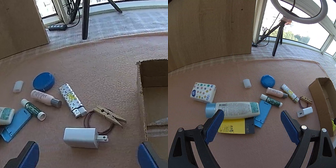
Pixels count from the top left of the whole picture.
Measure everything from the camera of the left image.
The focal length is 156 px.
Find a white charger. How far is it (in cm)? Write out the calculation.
Pixel: (80, 138)
Opposite edges: (62, 138), (108, 138)
Apparent span = 108 - 62 = 46 px
Actual span ≈ 6.6 cm
Depth = focal length × actual span / apparent span = 156 × 6.6 / 46 = 22.4 cm
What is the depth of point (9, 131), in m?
0.286
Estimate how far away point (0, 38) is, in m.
0.414
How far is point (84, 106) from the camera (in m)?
0.286
